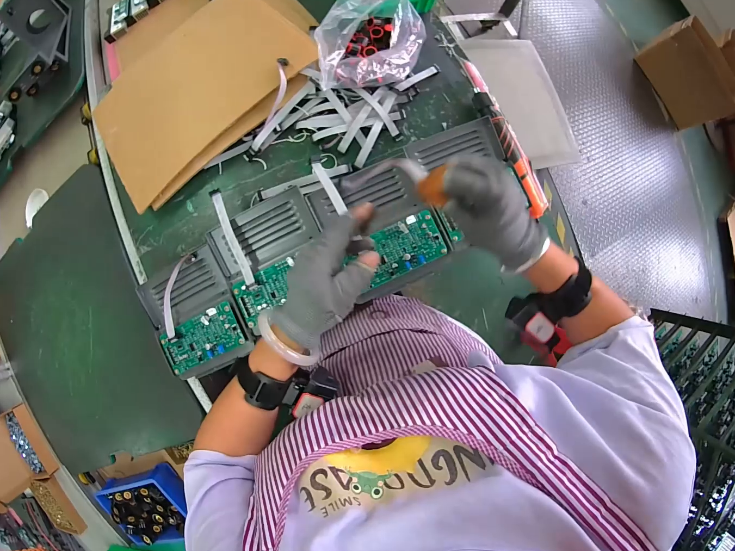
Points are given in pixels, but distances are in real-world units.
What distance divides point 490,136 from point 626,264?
154.7 centimetres

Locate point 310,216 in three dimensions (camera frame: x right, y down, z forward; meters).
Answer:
(-0.079, -0.083, 0.458)

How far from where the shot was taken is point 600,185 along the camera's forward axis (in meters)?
1.36

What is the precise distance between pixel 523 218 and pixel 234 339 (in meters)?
0.39

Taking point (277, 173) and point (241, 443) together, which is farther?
point (277, 173)

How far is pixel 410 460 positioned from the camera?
22.1 centimetres

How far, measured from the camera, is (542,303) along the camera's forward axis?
0.31 meters

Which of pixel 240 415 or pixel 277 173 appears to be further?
pixel 277 173

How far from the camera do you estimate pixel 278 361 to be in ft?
0.99

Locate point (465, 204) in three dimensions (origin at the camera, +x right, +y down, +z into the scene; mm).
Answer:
(85, -61, 275)

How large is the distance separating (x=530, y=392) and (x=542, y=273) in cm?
12.7

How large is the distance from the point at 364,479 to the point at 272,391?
12.8cm

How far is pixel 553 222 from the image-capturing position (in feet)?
4.39

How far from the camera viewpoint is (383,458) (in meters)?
0.23

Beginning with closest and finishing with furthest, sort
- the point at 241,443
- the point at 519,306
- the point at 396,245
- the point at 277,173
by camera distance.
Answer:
the point at 241,443
the point at 519,306
the point at 396,245
the point at 277,173

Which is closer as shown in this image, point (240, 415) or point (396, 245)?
point (240, 415)

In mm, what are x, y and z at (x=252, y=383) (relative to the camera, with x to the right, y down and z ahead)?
(-108, 101, 289)

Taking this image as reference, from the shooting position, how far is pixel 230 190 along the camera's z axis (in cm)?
50.9

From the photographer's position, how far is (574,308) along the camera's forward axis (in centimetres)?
29.6

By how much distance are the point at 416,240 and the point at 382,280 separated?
71 millimetres

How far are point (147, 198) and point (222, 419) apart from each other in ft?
1.30

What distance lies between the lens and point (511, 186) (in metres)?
0.27

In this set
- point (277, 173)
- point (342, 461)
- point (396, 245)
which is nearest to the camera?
point (342, 461)
